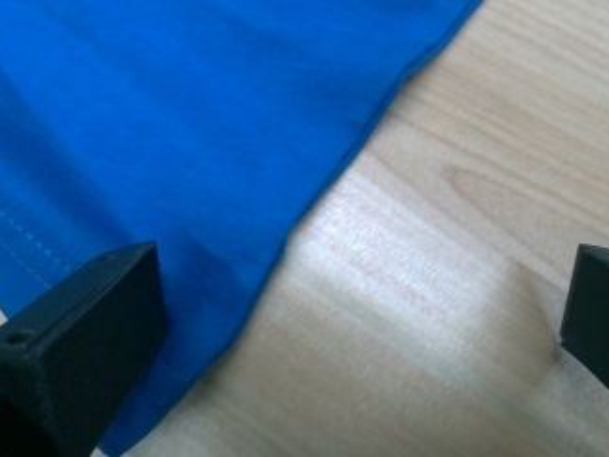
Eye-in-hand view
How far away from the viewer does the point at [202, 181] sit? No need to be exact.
About 11 centimetres
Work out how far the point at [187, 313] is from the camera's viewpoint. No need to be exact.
About 10 centimetres
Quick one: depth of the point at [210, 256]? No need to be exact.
About 10 centimetres
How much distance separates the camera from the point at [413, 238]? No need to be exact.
About 10 centimetres
